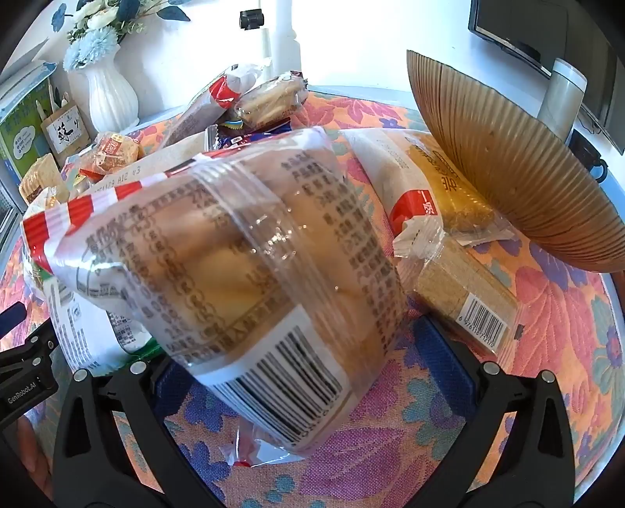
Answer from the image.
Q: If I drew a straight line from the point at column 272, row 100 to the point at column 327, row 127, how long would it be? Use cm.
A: 8.5 cm.
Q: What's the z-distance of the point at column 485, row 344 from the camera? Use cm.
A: 8.9 cm.
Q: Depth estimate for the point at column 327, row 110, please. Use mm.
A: 238 mm.
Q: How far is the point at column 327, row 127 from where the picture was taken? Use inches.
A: 8.7 in.
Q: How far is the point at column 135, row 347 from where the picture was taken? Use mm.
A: 70 mm.
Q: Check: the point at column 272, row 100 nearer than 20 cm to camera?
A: Yes.
